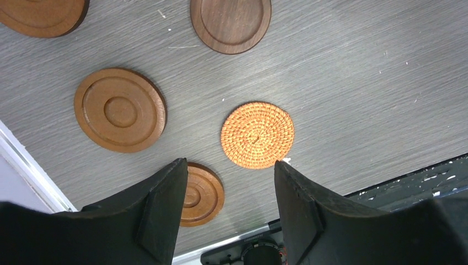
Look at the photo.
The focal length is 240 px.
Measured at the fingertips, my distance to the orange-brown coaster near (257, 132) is 18 centimeters.
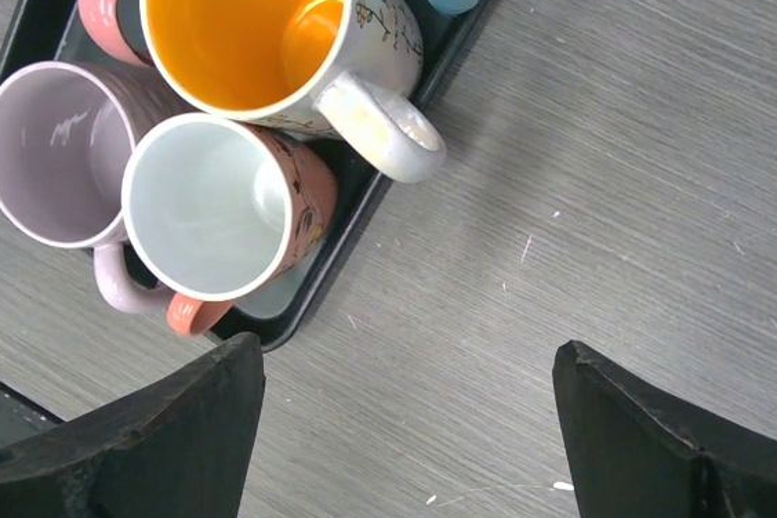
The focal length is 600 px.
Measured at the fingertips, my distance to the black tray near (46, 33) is 35 centimeters.
